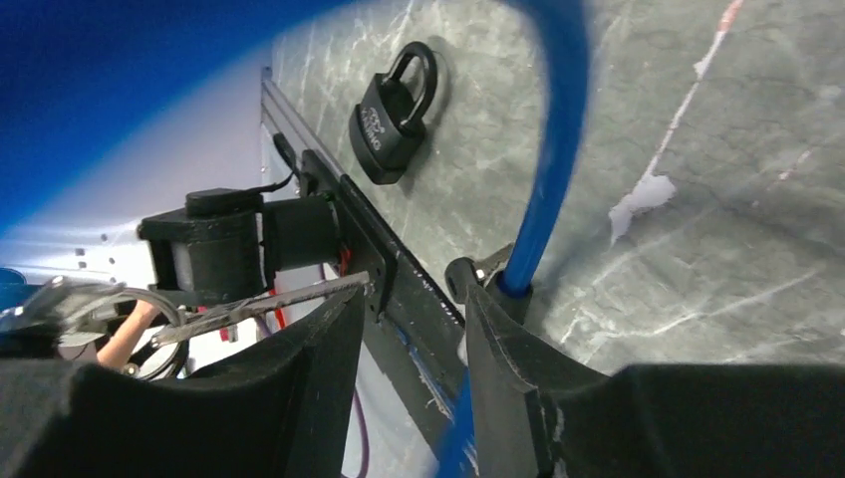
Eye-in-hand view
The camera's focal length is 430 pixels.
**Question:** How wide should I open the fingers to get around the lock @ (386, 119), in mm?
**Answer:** About 46 mm

